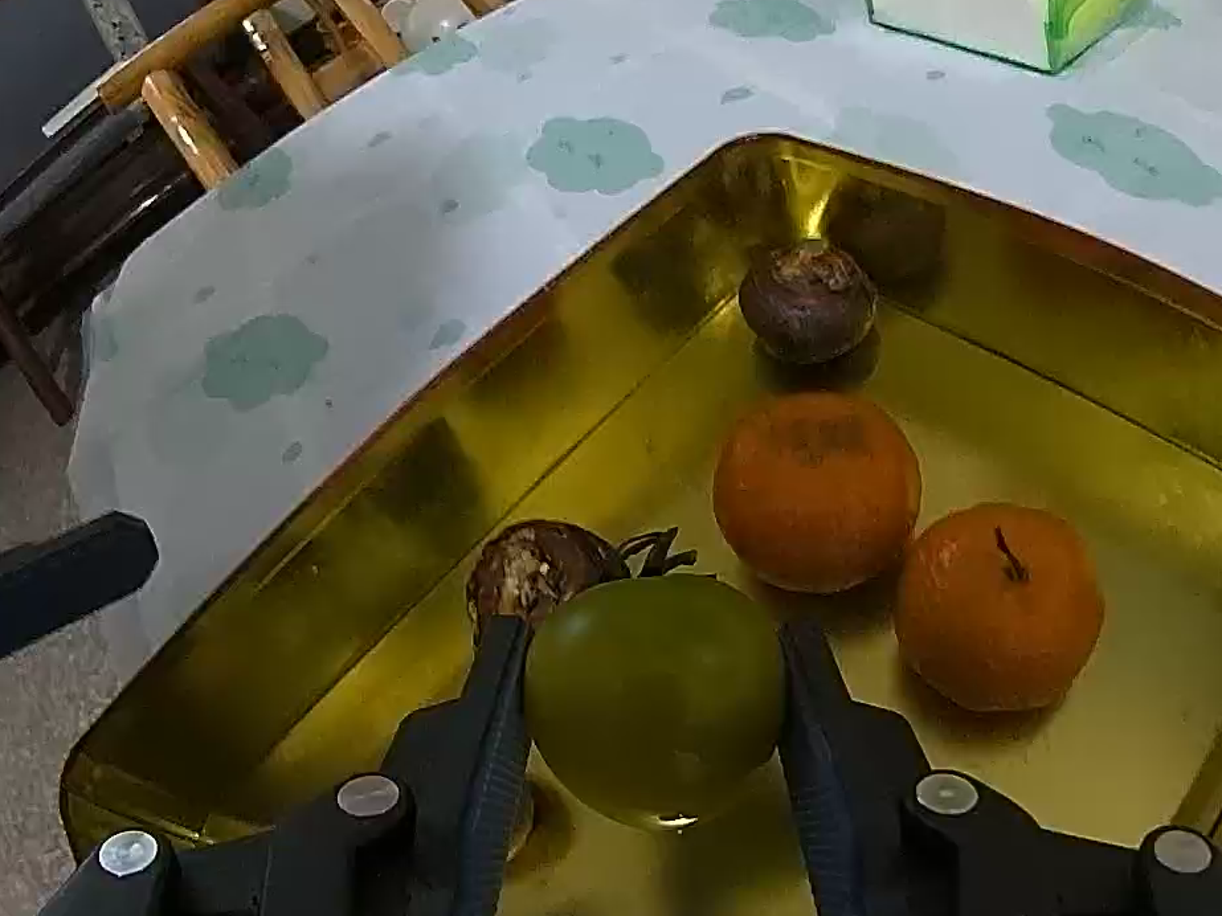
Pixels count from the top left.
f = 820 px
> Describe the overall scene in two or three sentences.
A black gripper holds a round fruit or vegetable over a shiny gold tray that has more round produce in it. The tray sits on a table with a pale cloth patterned with cloud-like shapes. Wooden furniture and the floor can be seen in the background.
> The oranges at 998,608 or the green tomato at 653,692, farther from camera? Tell me briefly.
The oranges are further away.
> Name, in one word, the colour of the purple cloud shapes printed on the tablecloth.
Green
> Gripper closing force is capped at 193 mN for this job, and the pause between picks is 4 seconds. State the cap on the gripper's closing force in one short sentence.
The closing force is capped at 193 mN.
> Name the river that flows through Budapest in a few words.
The Danube River
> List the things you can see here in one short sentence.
A gripper, a shiny gold tray, round produce, a patterned tablecloth, part of a green and white box, and some wooden furniture are in view.
